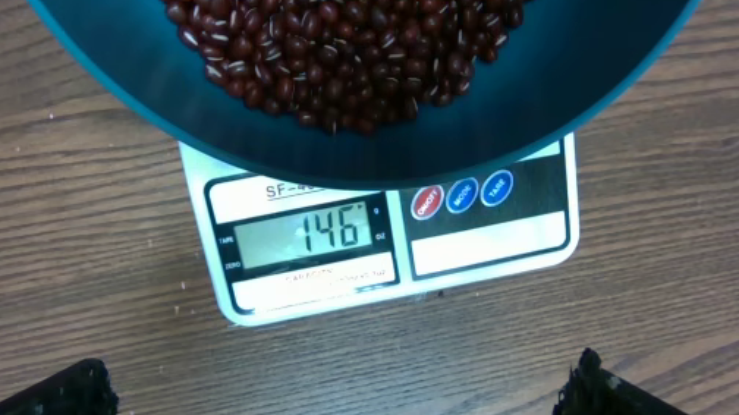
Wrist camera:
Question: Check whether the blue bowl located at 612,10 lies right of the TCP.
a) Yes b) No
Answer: a) Yes

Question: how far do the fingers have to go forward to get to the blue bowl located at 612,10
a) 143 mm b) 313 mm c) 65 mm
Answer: c) 65 mm

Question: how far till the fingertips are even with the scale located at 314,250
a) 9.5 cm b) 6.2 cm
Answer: a) 9.5 cm

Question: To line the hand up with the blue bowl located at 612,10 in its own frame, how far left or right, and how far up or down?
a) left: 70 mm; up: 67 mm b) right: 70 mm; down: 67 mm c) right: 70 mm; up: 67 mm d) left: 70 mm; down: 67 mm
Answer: c) right: 70 mm; up: 67 mm

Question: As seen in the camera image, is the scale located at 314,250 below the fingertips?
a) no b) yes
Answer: a) no

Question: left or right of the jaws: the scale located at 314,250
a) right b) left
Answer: b) left

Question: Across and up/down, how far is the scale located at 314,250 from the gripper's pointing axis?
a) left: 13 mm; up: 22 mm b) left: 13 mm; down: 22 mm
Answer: b) left: 13 mm; down: 22 mm

